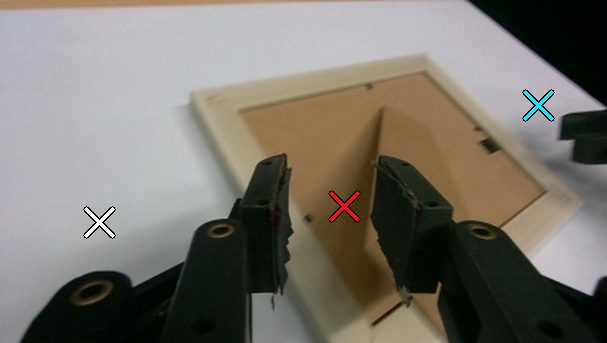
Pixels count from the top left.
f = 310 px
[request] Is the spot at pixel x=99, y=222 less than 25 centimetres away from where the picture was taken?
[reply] Yes.
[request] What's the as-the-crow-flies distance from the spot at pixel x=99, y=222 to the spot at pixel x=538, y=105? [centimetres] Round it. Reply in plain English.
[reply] In the real scene, the spot at pixel x=99, y=222 and the spot at pixel x=538, y=105 are separated by 46 centimetres, point to point.
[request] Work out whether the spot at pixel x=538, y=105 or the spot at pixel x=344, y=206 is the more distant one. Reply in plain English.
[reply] Between the spot at pixel x=538, y=105 and the spot at pixel x=344, y=206, the one lying at greater depth is the spot at pixel x=538, y=105.
